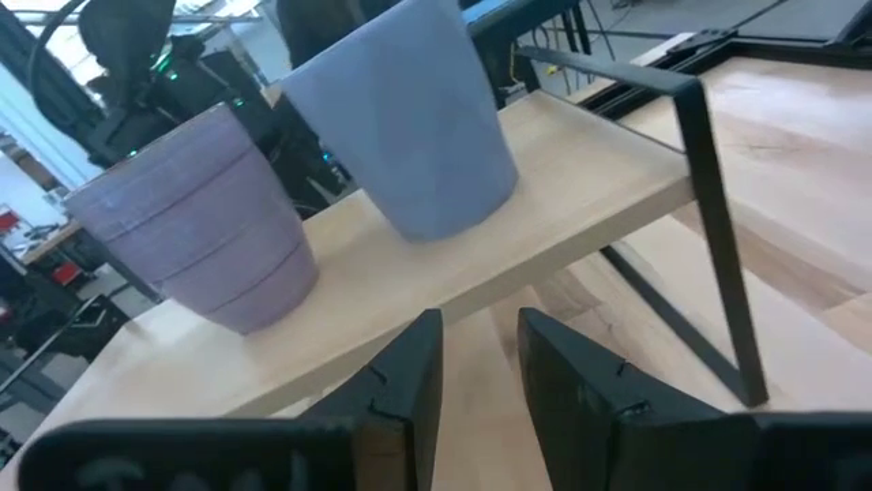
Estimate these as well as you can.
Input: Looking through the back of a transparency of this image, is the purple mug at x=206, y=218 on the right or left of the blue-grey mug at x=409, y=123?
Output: Right.
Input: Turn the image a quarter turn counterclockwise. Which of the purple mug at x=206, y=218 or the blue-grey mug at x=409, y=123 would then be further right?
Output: The purple mug.
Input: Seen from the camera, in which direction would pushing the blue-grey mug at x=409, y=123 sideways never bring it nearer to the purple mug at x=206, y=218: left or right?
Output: Right.
